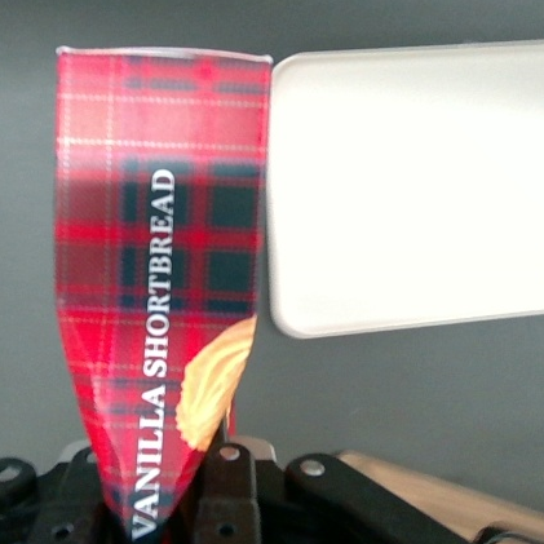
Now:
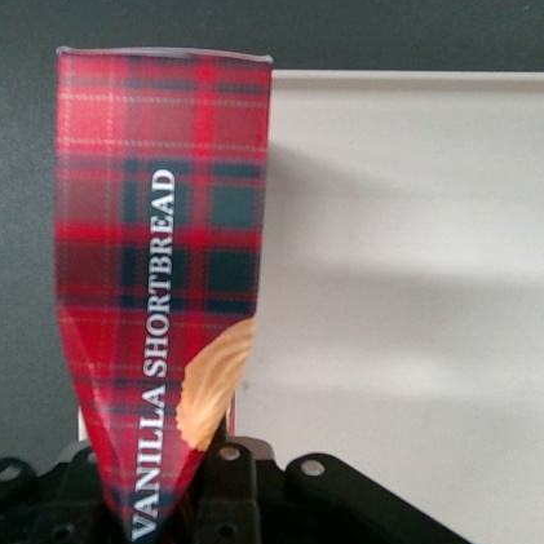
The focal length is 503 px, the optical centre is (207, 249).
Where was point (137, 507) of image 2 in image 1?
moved
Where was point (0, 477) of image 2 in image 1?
on the gripper
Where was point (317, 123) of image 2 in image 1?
[361, 74]
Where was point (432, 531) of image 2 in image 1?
on the gripper
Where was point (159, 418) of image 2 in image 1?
moved
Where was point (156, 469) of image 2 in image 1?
moved
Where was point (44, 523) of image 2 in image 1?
on the gripper
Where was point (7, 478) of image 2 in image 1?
on the gripper
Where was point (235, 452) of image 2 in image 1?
on the gripper
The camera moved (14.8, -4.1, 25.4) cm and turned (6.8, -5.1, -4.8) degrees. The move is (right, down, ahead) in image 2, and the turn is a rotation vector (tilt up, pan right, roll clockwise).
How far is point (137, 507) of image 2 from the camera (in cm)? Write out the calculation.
In image 1: it moved, so can't triangulate
Estimated depth ≈ 9.6 cm
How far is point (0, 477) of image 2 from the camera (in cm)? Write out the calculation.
In image 1: it moves with the camera, so can't triangulate
Estimated depth ≈ 10.6 cm
